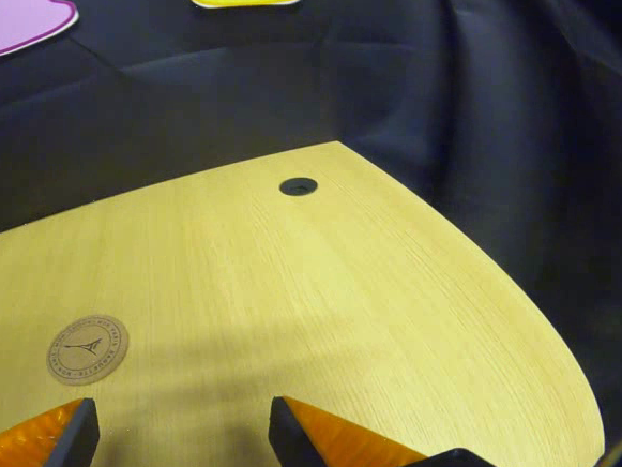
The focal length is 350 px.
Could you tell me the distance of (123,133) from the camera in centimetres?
43.6

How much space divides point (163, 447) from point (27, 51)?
533 millimetres

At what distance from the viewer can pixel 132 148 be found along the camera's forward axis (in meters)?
0.461

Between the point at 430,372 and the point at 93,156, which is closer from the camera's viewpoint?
the point at 430,372

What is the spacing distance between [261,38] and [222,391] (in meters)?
0.496

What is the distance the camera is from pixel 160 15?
1.126ft

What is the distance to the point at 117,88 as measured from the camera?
0.384 meters

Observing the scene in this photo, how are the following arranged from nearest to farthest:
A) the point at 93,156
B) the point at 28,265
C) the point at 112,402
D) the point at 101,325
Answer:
the point at 112,402 → the point at 101,325 → the point at 28,265 → the point at 93,156

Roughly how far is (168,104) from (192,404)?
0.440 metres

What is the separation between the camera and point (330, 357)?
26.0 centimetres

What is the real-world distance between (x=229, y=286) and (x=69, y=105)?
1.196ft

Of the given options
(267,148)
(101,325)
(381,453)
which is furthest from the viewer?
(267,148)

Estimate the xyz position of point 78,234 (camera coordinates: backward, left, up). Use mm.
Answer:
(-424, 339, 3)

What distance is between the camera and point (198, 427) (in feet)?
0.659

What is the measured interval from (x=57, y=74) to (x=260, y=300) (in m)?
0.422

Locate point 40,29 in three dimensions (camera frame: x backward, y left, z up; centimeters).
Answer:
(-26.8, 30.0, 32.2)

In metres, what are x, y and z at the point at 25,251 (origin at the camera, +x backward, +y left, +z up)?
(-0.389, 0.427, -0.025)

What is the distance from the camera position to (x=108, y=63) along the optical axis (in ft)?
1.161

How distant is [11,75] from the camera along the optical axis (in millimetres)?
284

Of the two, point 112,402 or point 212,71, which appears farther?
point 212,71

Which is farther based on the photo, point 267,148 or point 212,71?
point 267,148

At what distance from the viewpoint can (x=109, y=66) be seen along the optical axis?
14.08 inches

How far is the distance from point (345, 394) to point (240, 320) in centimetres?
12.0
